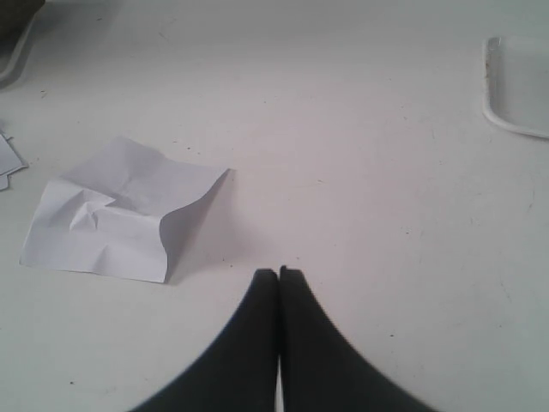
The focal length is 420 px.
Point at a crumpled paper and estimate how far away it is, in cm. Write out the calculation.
Location: (121, 210)
Edge pixels: (44, 191), (187, 235)
Apparent size = √((187 − 44)² + (235 − 191)²) = 150 px
True size ≈ 10.6 cm
Distance = focal length × true size / apparent size = 420 × 10.6 / 150 = 29.7 cm
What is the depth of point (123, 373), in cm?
23.3
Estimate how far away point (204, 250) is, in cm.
29.0
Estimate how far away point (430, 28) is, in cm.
54.4
